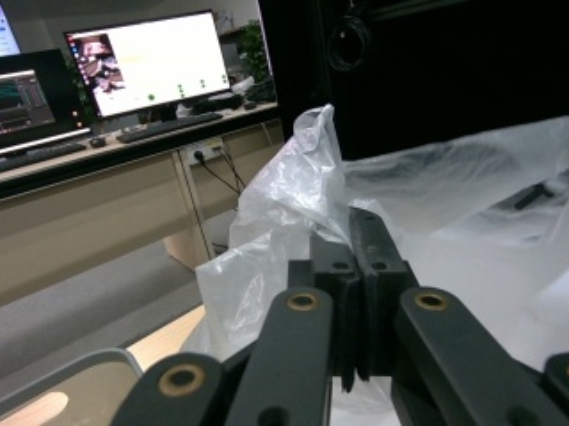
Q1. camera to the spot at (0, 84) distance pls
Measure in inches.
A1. 60.7 in

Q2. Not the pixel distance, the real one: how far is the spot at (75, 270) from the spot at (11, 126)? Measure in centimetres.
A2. 63.8 cm

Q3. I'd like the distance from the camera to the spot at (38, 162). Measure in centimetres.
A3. 145.3 cm

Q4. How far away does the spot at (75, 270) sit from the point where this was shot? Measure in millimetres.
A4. 1510 mm

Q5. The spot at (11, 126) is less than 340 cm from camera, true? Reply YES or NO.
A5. YES

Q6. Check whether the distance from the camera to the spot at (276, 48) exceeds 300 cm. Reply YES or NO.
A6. NO

